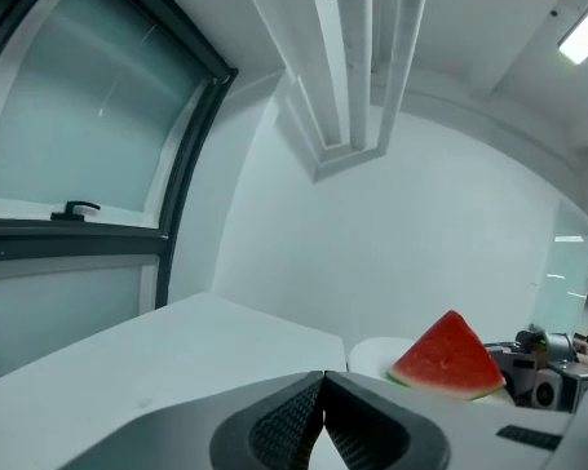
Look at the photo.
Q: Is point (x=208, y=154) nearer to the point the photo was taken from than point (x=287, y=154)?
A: Yes.
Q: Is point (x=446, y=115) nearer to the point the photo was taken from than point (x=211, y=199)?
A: No.
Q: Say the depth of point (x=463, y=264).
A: Approximately 120 cm.
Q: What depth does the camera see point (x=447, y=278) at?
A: Approximately 123 cm.
